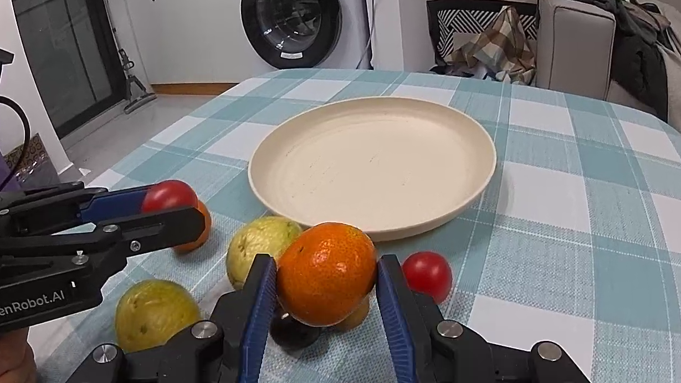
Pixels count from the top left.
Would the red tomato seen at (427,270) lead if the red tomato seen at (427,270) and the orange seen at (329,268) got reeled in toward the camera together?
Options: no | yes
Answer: no
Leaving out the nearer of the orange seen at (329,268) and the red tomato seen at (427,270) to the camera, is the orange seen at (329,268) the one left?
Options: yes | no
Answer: no
